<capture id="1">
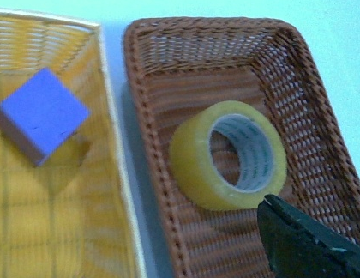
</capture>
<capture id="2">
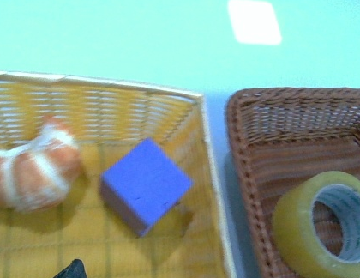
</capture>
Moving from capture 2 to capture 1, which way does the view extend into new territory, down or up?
Down
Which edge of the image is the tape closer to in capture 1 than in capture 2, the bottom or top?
Top
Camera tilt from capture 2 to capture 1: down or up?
Down
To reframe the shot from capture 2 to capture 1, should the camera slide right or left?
Right
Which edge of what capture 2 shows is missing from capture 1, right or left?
Left
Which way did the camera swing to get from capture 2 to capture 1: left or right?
Right
